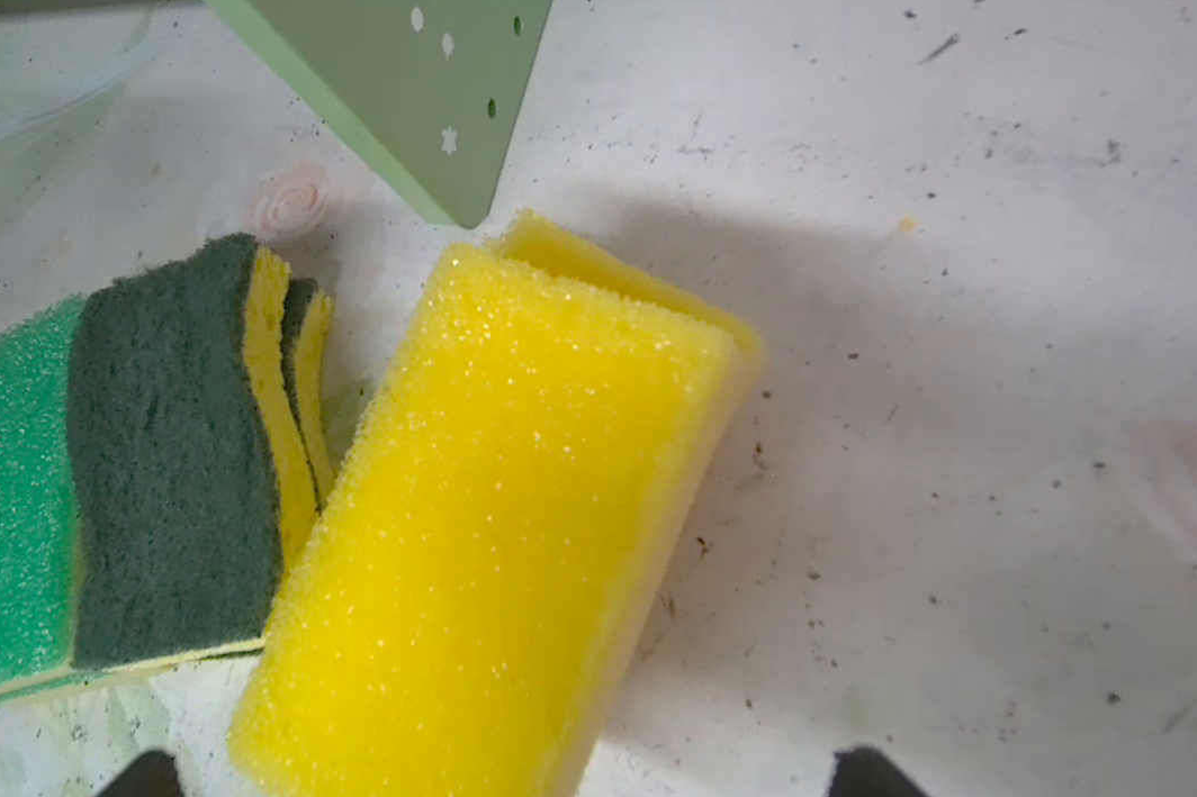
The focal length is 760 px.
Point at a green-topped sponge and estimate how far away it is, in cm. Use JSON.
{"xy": [125, 487], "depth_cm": 21.6}
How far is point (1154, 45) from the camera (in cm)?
18.9
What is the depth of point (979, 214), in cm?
19.4
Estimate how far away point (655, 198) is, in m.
0.233
